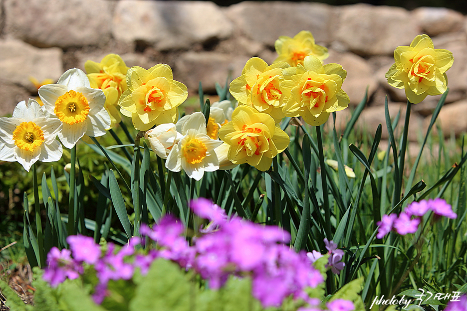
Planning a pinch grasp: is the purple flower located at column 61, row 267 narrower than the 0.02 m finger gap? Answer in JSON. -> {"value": false}
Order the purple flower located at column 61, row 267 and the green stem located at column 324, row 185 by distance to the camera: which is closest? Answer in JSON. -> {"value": "purple flower"}
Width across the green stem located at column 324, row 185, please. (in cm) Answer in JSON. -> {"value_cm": 0.7}
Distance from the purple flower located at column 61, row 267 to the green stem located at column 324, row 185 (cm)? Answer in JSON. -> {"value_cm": 35.8}
